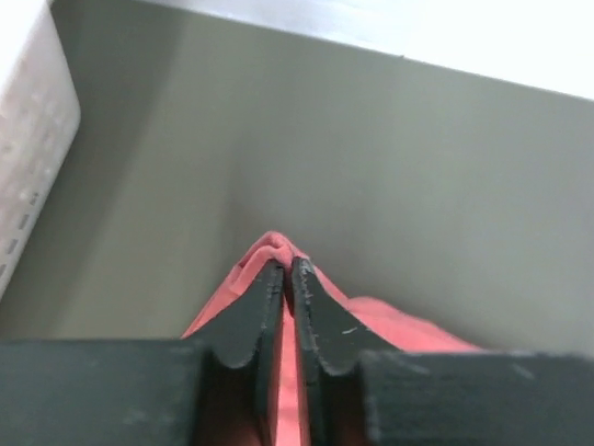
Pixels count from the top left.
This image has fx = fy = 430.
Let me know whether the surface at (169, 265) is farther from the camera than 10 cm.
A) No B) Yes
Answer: B)
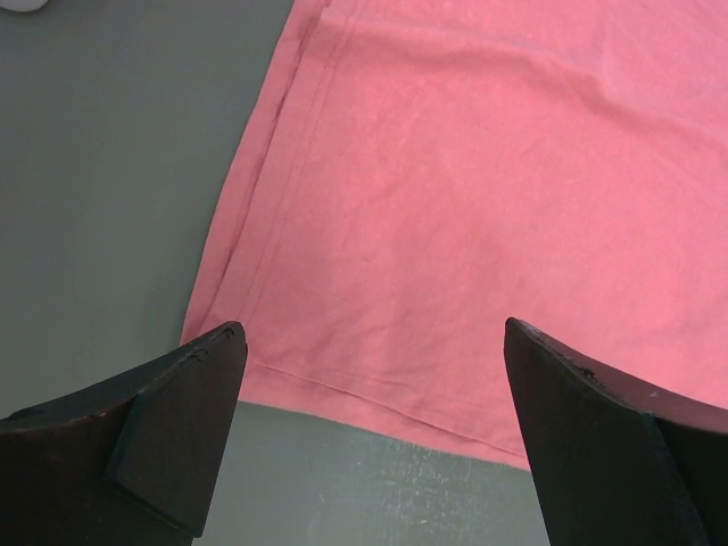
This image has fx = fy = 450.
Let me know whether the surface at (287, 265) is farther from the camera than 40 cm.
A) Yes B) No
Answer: B)
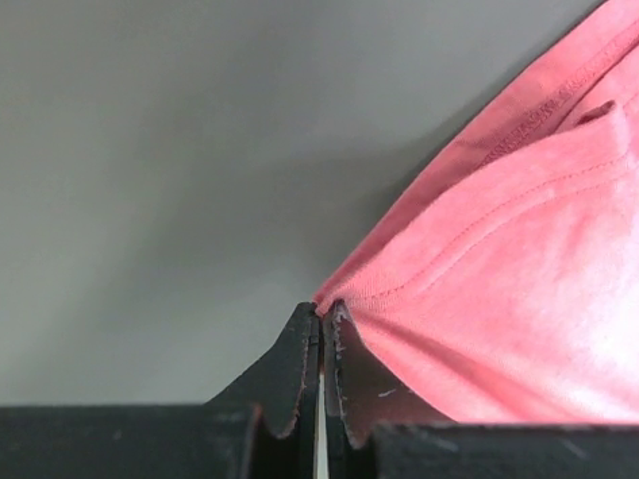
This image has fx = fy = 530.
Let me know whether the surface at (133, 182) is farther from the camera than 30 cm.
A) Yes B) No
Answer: B)
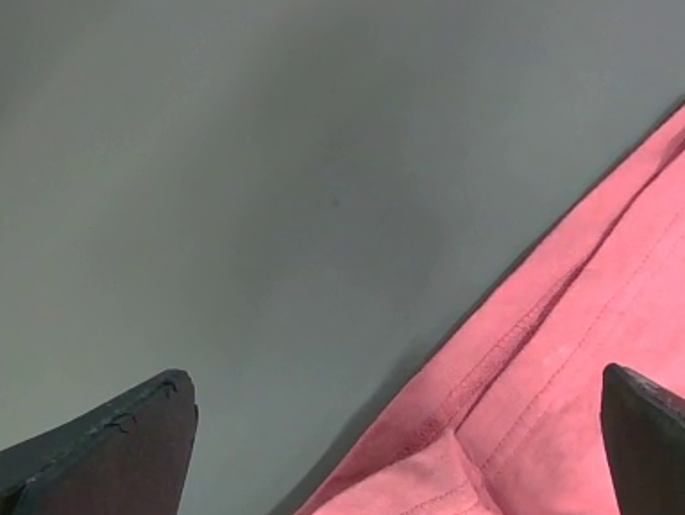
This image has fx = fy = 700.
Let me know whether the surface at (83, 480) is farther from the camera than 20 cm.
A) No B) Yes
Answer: A)
